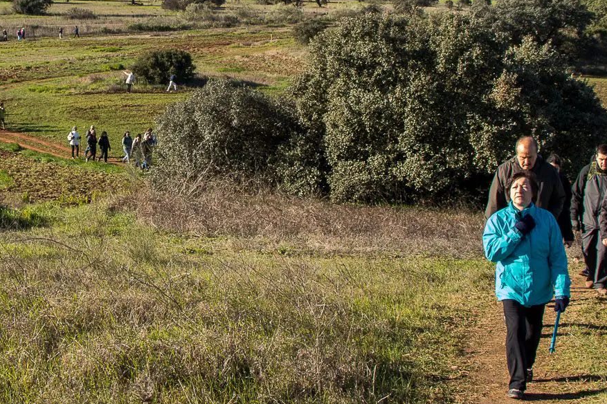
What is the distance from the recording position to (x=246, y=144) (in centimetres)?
2032

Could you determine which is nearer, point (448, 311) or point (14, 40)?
point (448, 311)

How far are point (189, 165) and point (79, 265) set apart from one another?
12204 millimetres

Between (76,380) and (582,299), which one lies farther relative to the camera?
(582,299)

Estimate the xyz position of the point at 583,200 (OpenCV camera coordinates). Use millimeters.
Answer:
(3031, -57, 8911)

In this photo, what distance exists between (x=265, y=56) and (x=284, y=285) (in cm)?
4867

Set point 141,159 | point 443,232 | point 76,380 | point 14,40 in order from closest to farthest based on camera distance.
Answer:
point 76,380 → point 443,232 → point 141,159 → point 14,40

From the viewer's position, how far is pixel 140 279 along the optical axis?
7065 millimetres

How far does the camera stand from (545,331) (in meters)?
7.22

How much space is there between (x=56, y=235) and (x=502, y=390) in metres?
8.39

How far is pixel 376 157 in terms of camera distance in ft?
61.9

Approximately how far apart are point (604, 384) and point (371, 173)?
13157 mm

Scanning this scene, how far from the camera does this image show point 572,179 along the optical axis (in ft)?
68.3

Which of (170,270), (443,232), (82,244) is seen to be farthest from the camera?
(443,232)

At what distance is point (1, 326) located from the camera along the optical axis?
5381 mm

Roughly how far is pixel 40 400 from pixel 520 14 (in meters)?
58.1

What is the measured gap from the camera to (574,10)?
206 feet

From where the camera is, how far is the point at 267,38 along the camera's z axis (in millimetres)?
67386

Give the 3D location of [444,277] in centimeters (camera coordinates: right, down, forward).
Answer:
(156, 82, 912)

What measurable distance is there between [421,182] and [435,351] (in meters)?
12.4

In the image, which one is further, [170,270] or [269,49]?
[269,49]

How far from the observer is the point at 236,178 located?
65.3 ft

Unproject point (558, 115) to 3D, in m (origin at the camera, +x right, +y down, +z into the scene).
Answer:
(6.27, -2.20, 19.92)
